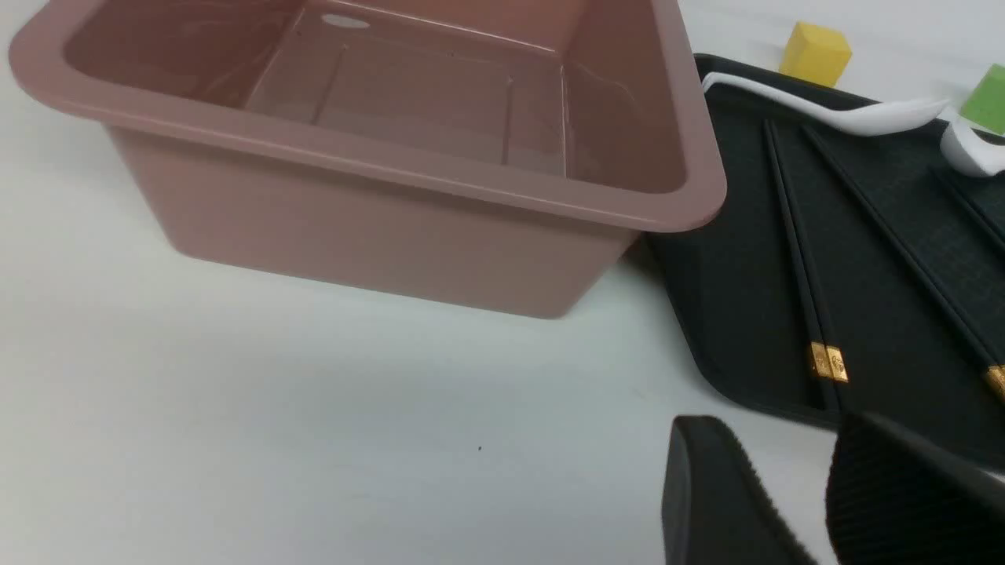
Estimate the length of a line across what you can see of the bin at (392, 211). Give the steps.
Physical span ≈ 19.7 cm
Edge pixels: (122, 159), (720, 159)
Span in pixels = 720 − 122 = 598 px
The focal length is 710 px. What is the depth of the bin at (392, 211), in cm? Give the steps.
Distance = focal length × physical span ÷ span in pixels = 710 × 19.7 ÷ 598 = 23.4 cm
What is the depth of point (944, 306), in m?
0.36
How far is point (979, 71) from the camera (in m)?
0.63
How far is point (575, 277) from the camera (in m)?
0.27
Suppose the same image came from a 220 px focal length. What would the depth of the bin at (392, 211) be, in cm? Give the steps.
Distance = focal length × physical span ÷ span in pixels = 220 × 19.7 ÷ 598 = 7.2 cm
